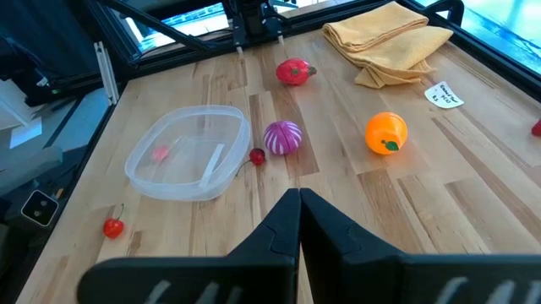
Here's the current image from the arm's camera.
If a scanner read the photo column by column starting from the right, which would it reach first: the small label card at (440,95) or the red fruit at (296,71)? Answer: the small label card
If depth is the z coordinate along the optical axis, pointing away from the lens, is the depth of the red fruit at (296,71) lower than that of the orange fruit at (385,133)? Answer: no
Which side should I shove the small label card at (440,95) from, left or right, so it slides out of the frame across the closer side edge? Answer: left
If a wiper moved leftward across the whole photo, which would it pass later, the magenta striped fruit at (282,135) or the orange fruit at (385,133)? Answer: the magenta striped fruit
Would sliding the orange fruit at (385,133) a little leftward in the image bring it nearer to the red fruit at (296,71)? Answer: yes
